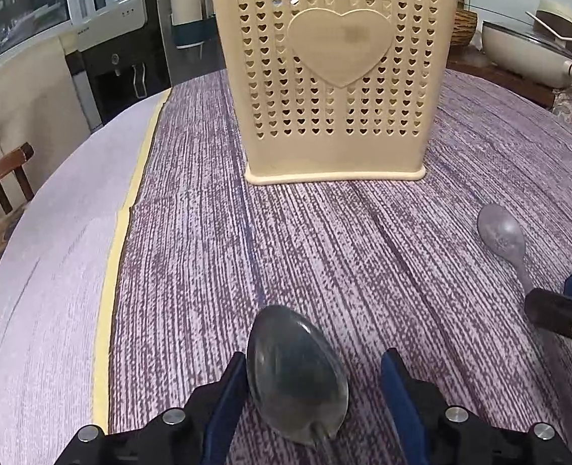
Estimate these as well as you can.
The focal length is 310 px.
Guess how far the utensil basket near (334,80) is from the lens. I need it in cm. A rough figure will do. Write numbers in words. Sixteen centimetres.
Is distance camera to the spot at pixel (466,65) smaller than 120 centimetres? True or false? True.
Need depth of the spot at pixel (548,221) from the camera. I need it in cm. A rough figure will do. Write numbers in words. Seventeen centimetres.
Give the depth of the spot at pixel (197,379) relative to the camera. I need it in cm. A rough figure will do. Write numbers in words. Twelve centimetres.
More than 21 centimetres between the camera and the spot at pixel (213,85)? True or false? True.
Judging by depth only, is the spot at pixel (225,161) nearer to the viewer than the spot at pixel (465,362)? True or false? False.
